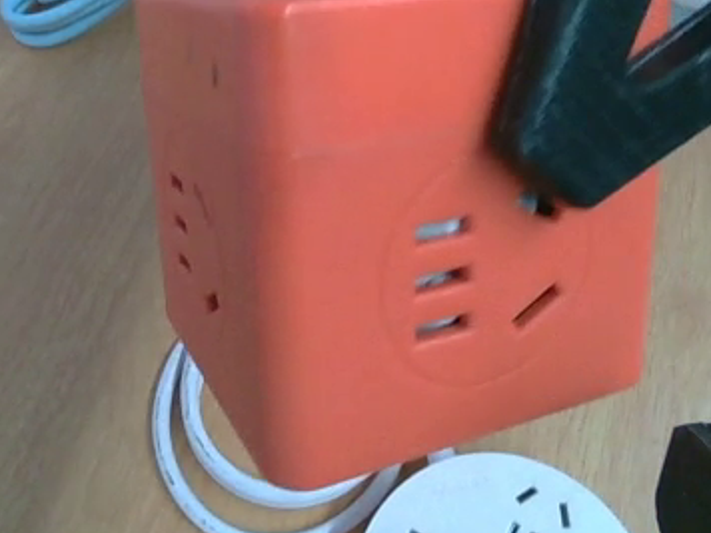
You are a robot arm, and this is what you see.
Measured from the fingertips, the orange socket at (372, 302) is 2.3 centimetres away.
